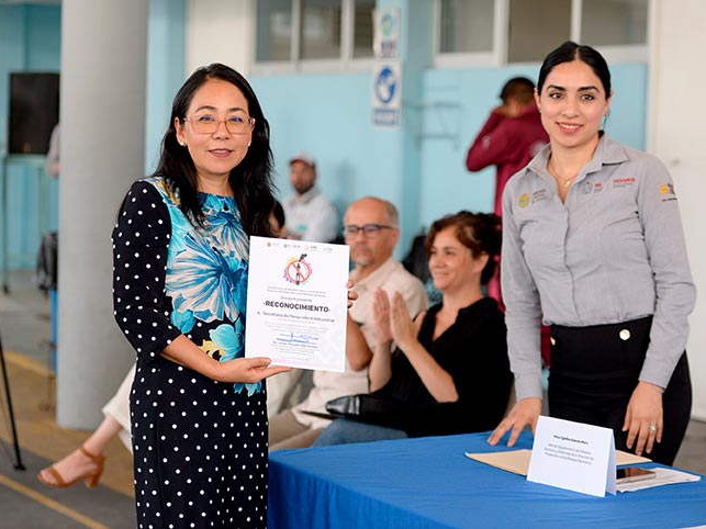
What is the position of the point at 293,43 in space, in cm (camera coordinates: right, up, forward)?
(-51, 189, 992)

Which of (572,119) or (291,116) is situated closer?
(572,119)

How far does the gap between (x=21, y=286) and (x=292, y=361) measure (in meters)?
10.6

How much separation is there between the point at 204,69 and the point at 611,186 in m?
0.99

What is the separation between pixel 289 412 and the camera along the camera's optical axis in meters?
4.20

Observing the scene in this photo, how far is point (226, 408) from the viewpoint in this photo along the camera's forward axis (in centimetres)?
232

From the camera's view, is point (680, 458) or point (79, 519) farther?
point (680, 458)

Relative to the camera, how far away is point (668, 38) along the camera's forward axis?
6619 mm

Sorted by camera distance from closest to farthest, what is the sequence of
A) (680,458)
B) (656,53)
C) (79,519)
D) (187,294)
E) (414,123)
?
(187,294) → (79,519) → (680,458) → (656,53) → (414,123)

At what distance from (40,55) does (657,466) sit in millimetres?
13210

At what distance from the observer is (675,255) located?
265 centimetres

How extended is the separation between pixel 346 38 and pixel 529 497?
740cm

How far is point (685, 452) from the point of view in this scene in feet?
18.5

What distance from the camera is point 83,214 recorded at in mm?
5808

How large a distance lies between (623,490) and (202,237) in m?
0.99

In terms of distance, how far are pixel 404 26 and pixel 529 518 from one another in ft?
21.5

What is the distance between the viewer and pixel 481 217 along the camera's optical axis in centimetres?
380

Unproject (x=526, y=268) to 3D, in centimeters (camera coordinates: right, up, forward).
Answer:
(43, -1, 290)

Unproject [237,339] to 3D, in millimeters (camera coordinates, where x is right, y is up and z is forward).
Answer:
(-231, -151, 2323)

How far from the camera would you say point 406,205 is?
8.51 meters

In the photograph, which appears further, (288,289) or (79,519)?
(79,519)

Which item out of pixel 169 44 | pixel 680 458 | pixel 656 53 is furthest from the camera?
pixel 169 44

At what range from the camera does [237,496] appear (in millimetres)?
2359
